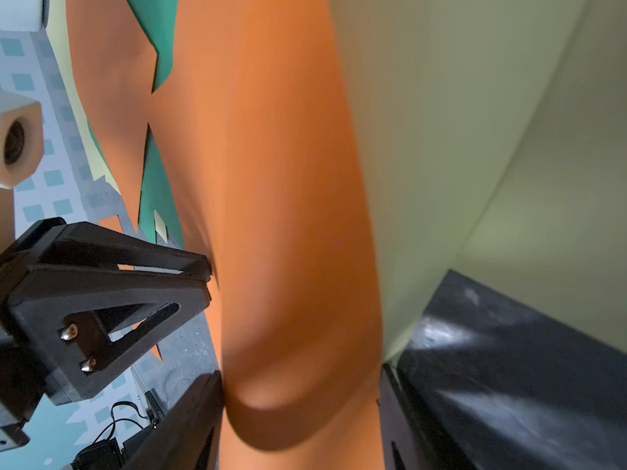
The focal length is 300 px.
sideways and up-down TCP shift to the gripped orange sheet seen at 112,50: 13 centimetres to the left; 10 centimetres up.
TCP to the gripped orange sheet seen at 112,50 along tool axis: 18 centimetres.
